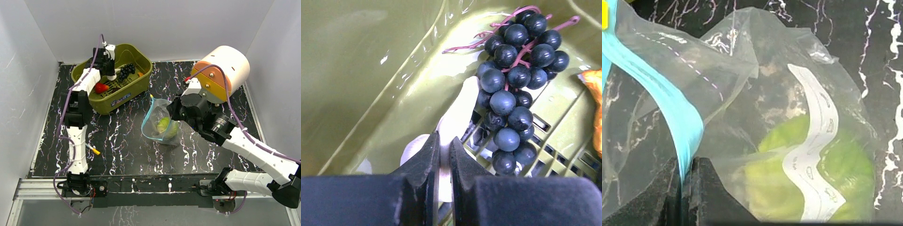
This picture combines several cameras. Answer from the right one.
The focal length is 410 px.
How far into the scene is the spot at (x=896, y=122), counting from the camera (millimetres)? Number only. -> 375
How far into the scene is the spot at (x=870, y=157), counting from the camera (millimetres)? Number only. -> 361
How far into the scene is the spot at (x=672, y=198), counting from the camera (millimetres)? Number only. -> 111
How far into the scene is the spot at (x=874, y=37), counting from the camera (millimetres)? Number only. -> 398
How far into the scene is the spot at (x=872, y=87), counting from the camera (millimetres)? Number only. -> 387
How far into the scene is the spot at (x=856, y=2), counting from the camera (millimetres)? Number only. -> 410
